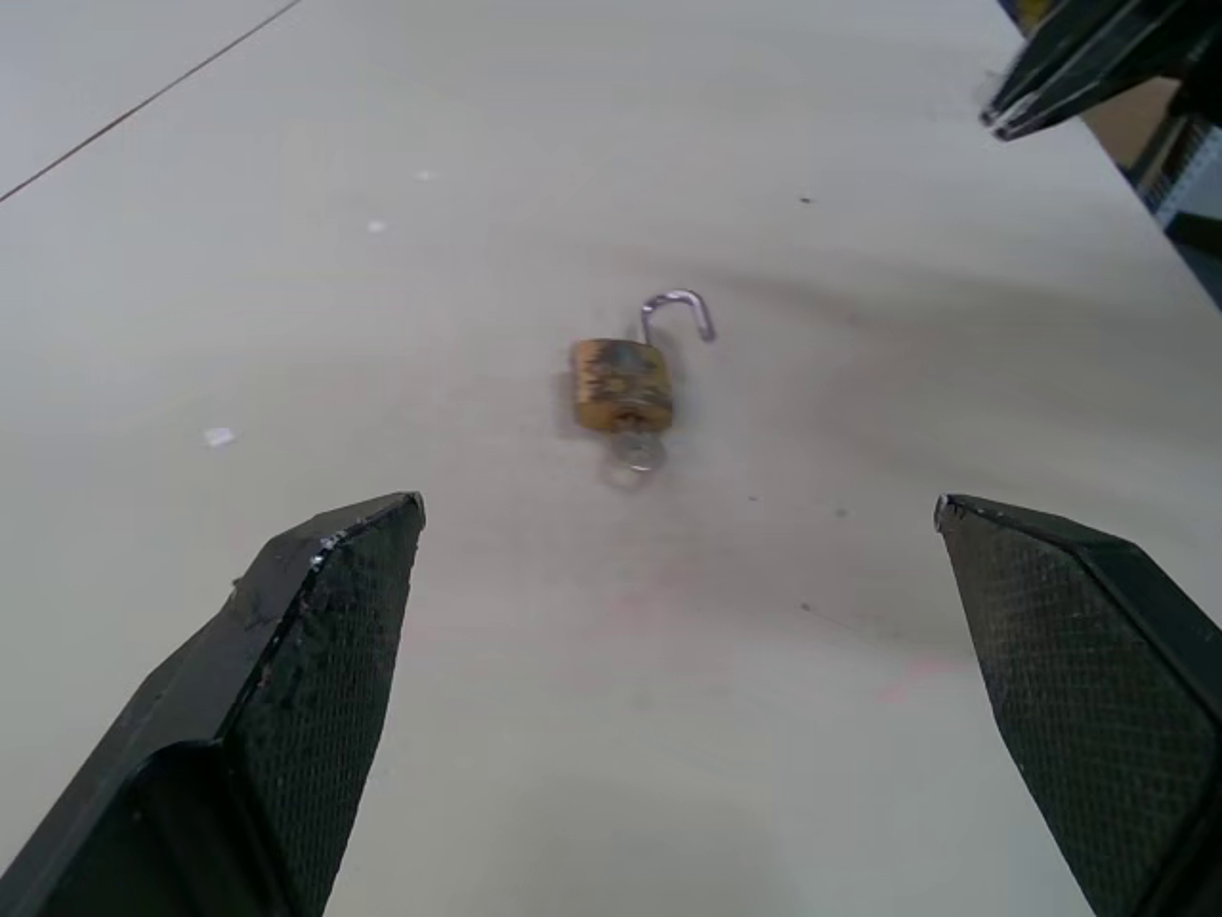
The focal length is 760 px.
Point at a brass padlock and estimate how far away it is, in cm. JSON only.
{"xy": [621, 396], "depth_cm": 17.5}
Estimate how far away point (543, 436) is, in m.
0.168
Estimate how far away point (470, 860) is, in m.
0.087
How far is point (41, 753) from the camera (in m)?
0.100
